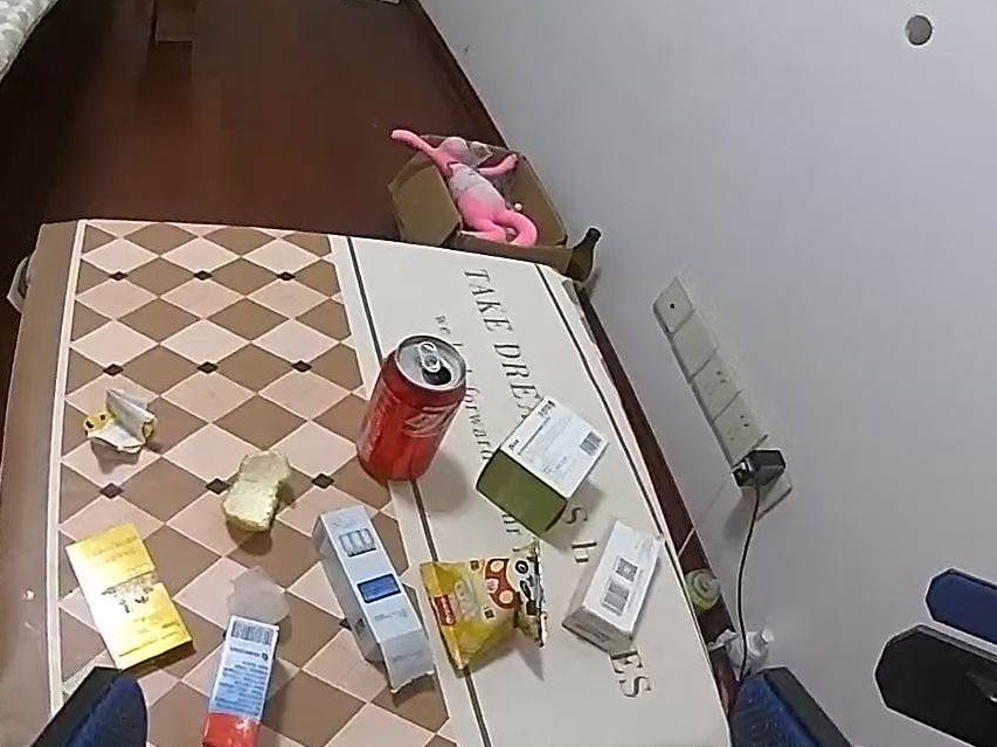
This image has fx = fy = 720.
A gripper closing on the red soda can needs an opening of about 0.062 metres.
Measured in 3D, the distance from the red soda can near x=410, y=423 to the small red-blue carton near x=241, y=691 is 0.226 metres.
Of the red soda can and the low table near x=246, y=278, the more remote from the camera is the low table.
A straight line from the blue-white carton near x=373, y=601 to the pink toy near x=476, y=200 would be 1.064 metres long.
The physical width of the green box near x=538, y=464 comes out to 0.071 metres.
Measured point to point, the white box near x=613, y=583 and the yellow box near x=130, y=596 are 0.361 metres apart.
